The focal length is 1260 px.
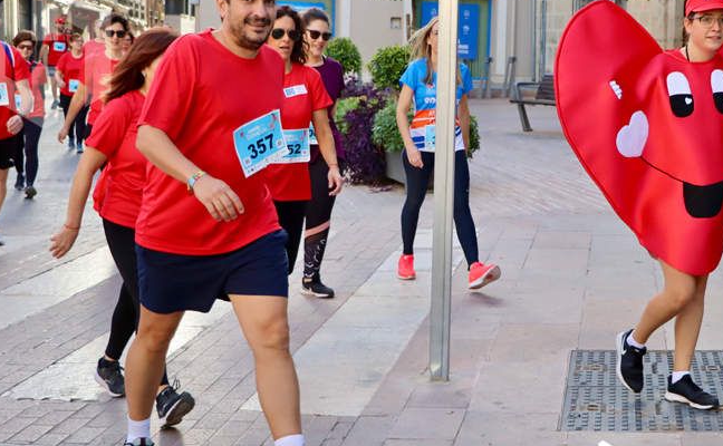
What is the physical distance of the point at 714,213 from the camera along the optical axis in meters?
4.80

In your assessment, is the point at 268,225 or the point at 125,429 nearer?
the point at 268,225

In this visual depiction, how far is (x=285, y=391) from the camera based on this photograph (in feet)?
13.1

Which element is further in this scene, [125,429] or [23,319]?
[23,319]

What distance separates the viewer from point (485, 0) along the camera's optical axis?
118ft

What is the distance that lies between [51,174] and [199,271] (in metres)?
10.8

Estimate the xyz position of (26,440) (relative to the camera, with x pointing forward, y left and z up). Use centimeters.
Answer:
(486, 128, -83)

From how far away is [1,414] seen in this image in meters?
5.23

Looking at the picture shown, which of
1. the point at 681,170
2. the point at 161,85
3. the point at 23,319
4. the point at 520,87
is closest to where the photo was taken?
the point at 161,85

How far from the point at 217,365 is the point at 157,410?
3.38ft

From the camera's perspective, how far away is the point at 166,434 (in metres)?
4.91

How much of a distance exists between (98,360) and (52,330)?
44.2 inches

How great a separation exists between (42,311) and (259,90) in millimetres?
3685

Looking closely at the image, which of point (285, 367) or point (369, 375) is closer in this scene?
point (285, 367)

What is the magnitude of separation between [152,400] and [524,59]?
32073mm

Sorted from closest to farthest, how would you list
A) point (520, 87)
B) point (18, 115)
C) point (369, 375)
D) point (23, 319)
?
point (369, 375) < point (23, 319) < point (18, 115) < point (520, 87)

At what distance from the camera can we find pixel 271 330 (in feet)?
13.1

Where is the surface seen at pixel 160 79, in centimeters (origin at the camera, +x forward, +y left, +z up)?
(392, 62, 44)

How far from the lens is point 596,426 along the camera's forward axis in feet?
15.8

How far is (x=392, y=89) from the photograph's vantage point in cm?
1394

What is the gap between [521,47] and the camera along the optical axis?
35553mm

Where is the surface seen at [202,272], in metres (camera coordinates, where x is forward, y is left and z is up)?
(4.09, 0.51, -0.16)

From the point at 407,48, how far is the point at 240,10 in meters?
10.4
